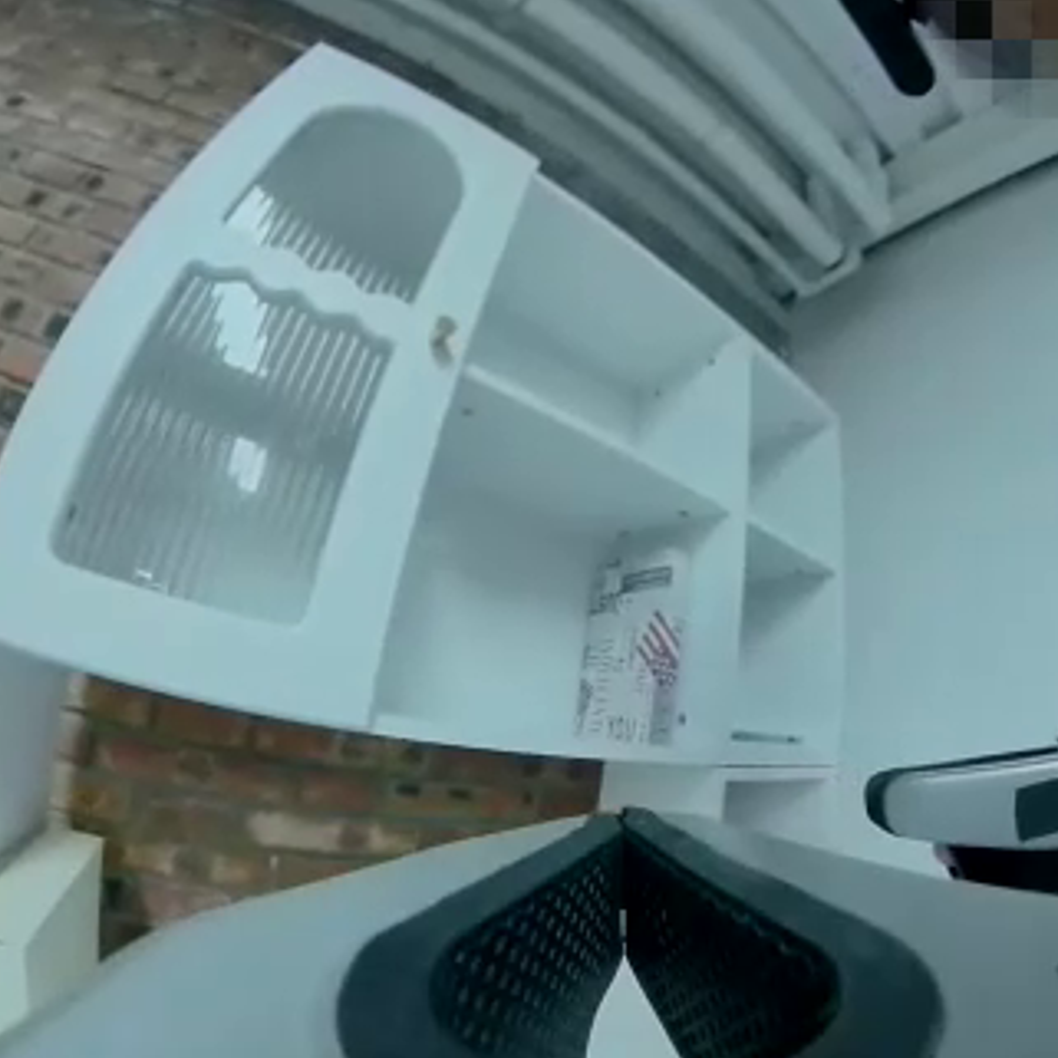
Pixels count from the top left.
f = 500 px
(1) Measure longest side of the book. Roughly is fine. Spell it out.
Solution: Twenty-six centimetres
(2) How far from the camera would you say the book is? Roughly is fine. Spell it out.
Solution: Sixty-four centimetres
